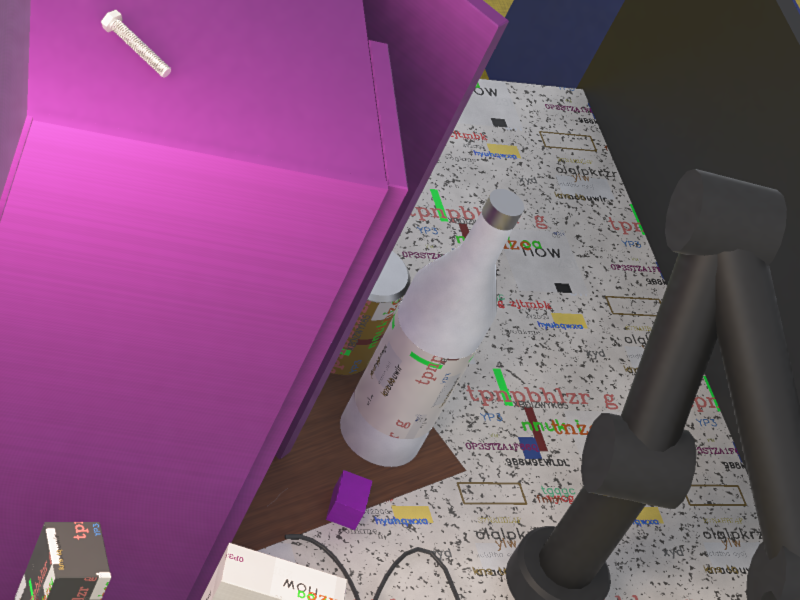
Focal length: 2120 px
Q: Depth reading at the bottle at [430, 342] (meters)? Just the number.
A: 1.76
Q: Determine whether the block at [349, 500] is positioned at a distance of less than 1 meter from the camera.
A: no
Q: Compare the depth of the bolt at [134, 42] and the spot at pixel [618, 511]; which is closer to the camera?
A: bolt at [134, 42]
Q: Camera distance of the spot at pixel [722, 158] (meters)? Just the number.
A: 2.10
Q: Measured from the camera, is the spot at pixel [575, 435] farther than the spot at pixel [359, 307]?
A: yes
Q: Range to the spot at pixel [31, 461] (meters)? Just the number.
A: 1.50
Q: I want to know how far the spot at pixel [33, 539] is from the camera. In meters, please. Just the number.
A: 1.57
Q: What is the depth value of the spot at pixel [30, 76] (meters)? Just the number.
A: 1.29
